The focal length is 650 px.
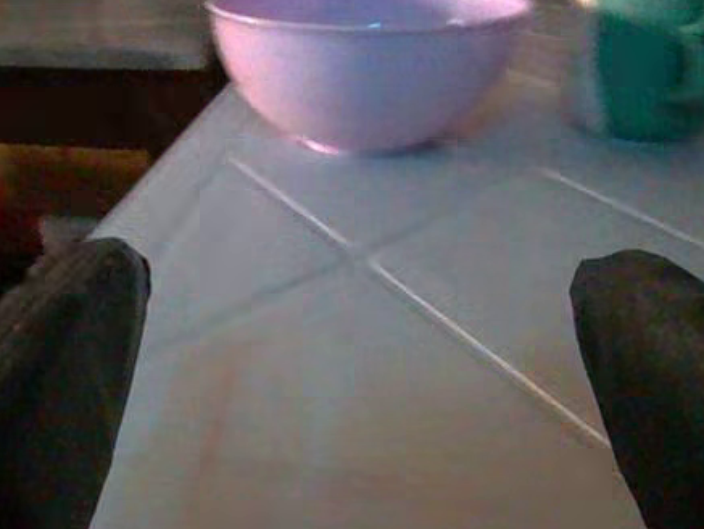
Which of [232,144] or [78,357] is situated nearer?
[78,357]

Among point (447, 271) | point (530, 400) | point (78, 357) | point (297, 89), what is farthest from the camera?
point (297, 89)

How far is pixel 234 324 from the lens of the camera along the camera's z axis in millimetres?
174

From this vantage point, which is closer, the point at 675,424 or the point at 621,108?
the point at 675,424

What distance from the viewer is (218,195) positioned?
250mm

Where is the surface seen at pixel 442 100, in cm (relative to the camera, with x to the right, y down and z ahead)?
(3.7, -6.8, 27.2)

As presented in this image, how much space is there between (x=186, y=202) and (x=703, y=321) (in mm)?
201

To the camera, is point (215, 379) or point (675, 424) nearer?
point (675, 424)

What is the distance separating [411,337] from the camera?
17.2 centimetres

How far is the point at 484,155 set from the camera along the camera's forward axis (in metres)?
0.290

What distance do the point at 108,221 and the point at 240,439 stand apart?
12.3 cm

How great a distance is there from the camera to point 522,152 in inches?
11.56

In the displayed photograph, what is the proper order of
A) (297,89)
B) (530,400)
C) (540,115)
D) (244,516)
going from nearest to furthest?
1. (244,516)
2. (530,400)
3. (297,89)
4. (540,115)

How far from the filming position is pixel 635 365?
0.084 metres

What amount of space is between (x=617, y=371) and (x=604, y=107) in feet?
0.804

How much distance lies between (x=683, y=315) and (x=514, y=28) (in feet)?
0.728

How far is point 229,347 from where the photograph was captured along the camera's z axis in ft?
0.543

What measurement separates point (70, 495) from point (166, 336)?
10.2 cm

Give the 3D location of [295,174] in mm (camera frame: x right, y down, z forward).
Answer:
(-24, -38, 271)

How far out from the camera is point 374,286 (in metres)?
0.194

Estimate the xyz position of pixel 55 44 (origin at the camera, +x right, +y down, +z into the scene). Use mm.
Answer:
(-238, -177, 500)

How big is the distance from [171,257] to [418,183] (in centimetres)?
10.7

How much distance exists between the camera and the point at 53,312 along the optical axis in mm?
71
